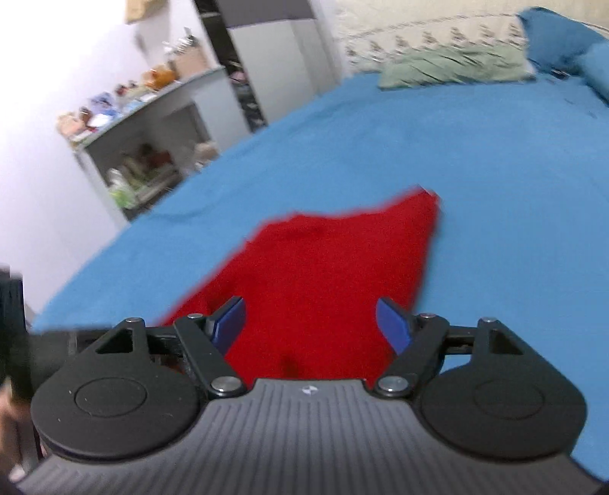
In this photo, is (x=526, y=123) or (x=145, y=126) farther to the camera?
(x=145, y=126)

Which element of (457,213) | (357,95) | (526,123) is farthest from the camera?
(357,95)

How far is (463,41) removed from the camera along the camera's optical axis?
93.6 cm

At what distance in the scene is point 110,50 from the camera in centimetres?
96.3

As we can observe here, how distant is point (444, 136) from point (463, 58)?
25.17 inches

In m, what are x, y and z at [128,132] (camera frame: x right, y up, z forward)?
(-0.903, 0.540, 1.128)

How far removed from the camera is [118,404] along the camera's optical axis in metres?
0.042

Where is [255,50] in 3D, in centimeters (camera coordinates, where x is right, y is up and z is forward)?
(-25.7, 91.3, 111.8)

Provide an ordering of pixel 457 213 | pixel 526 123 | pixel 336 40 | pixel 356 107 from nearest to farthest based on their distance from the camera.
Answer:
pixel 457 213, pixel 526 123, pixel 356 107, pixel 336 40

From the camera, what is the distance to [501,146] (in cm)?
38.0

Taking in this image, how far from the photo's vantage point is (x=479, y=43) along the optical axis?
0.889 m

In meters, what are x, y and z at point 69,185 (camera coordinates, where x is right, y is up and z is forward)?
(-1.078, 0.246, 0.910)

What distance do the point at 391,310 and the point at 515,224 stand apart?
0.231 m

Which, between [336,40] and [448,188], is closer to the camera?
[448,188]

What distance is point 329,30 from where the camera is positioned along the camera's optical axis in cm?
140.6

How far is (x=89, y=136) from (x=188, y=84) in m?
0.468

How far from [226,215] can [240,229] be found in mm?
78

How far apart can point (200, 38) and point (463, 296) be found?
125.9 centimetres

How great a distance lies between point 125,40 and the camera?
100.6 cm

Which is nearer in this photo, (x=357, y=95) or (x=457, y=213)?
(x=457, y=213)

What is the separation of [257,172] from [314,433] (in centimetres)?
60.4

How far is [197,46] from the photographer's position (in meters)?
0.894

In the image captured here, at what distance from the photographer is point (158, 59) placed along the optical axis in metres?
1.066
